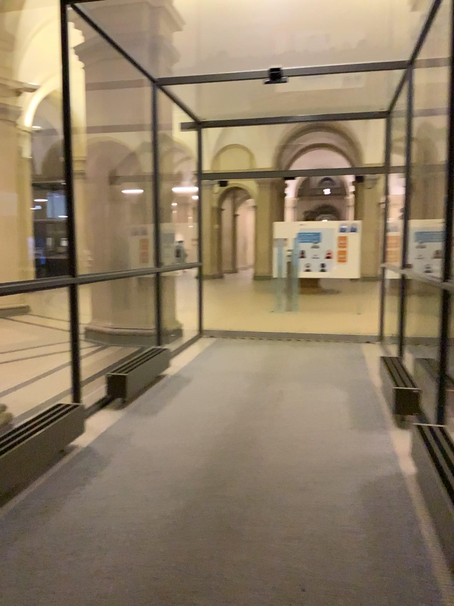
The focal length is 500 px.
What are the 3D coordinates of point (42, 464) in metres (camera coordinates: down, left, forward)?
(1.01, 1.11, 3.05)

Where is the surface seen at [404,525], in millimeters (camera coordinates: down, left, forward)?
(1129, -880, 2488)

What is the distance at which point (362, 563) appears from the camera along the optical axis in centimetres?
220

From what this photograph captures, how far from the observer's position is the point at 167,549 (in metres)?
2.30

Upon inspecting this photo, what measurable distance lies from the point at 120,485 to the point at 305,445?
130 cm

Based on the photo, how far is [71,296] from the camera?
3.82 metres

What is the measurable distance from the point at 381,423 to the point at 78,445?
88.1 inches

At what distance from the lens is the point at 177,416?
4109 mm

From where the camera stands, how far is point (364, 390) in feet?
15.4

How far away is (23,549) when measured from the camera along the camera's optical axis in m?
2.30

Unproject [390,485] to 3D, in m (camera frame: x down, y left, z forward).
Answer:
(1.08, -0.94, 2.90)

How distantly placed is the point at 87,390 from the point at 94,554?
2.48 metres

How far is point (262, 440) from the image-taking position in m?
3.59

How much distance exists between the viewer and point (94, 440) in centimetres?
358

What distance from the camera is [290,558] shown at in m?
2.23

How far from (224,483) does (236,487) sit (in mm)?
89
